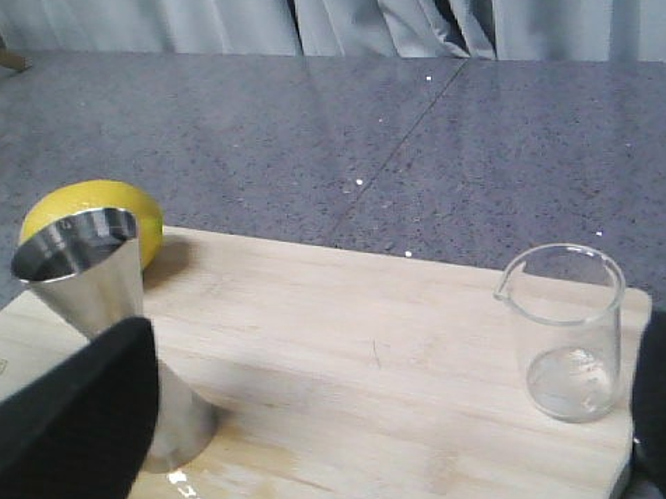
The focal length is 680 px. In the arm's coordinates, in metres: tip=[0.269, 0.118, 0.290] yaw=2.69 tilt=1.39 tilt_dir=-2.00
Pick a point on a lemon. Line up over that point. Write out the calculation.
Lemon: at (88, 194)
Where the gripper would land: below the picture
Gap right in the picture ≈ -0.198 m
Gap up in the picture ≈ 0.257 m
Picture right, in the arm's axes = (cos(yaw), sin(yaw)) = (cos(2.69), sin(2.69)) = (-0.900, 0.436)
Picture up, in the arm's axes = (-sin(yaw), cos(yaw)) = (-0.436, -0.900)
Move = gap right · picture right + gap up · picture up = -0.198 · (-0.900, 0.436) + 0.257 · (-0.436, -0.900) = (0.066, -0.318) m
Target = tip + move = (0.269, 0.118) + (0.066, -0.318) = (0.335, -0.200) m
Distance to move = √(0.066² + (-0.318)²) = 0.325 m
Lined up to begin with (within 0.02 m)? 0.325 ≥ 0.02, so no
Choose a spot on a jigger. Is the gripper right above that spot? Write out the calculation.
Jigger: at (80, 262)
Where the gripper would land: below the picture
Gap right in the picture ≈ -0.136 m
Gap up in the picture ≈ 0.131 m
Picture right, in the arm's axes = (cos(yaw), sin(yaw)) = (cos(2.69), sin(2.69)) = (-0.900, 0.436)
Picture up, in the arm's axes = (-sin(yaw), cos(yaw)) = (-0.436, -0.900)
Move = gap right · picture right + gap up · picture up = -0.136 · (-0.900, 0.436) + 0.131 · (-0.436, -0.900) = (0.065, -0.177) m
Target = tip + move = (0.269, 0.118) + (0.065, -0.177) = (0.334, -0.059) m
Distance to move = √(0.065² + (-0.177)²) = 0.189 m
Lined up (within 0.02 m)? 0.189 ≥ 0.02, so no
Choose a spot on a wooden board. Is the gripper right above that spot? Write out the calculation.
Wooden board: at (360, 372)
Where the gripper would land: below the picture
Gap right in the picture ≈ -0.046 m
Gap up in the picture ≈ 0.155 m
Picture right, in the arm's axes = (cos(yaw), sin(yaw)) = (cos(2.69), sin(2.69)) = (-0.900, 0.436)
Picture up, in the arm's axes = (-sin(yaw), cos(yaw)) = (-0.436, -0.900)
Move = gap right · picture right + gap up · picture up = -0.046 · (-0.900, 0.436) + 0.155 · (-0.436, -0.900) = (-0.026, -0.160) m
Target = tip + move = (0.269, 0.118) + (-0.026, -0.160) = (0.243, -0.042) m
Distance to move = √((-0.026)² + (-0.160)²) = 0.162 m
Lined up (within 0.02 m)? 0.162 ≥ 0.02, so no
